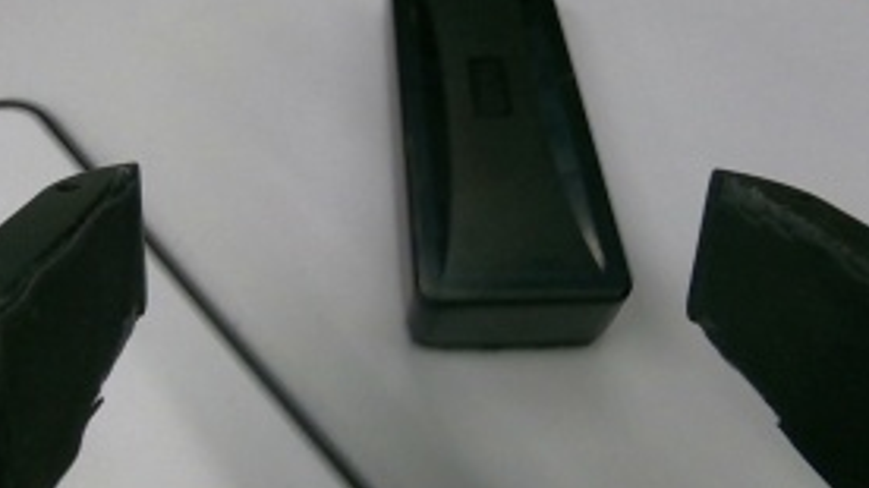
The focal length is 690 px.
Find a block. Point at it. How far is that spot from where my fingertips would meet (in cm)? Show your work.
Where the fingertips would meet: pixel (402, 187), depth: about 11.2 cm
Block: pixel (499, 133), depth: about 17.2 cm
Forward = object depth - fingertip depth = 17.2 - 11.2 = 6.0 cm
Right of the fingertips: about 2.9 cm
Down from the fingertips: about -1.0 cm
Total distance = sqrt(forward^2 + right^2 + down^2) = sqrt(6.0^2 + 2.9^2 + (-1.0)^2) = 6.7 cm
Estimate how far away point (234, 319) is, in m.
0.174
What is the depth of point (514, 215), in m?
0.159
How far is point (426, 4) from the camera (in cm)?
19.8
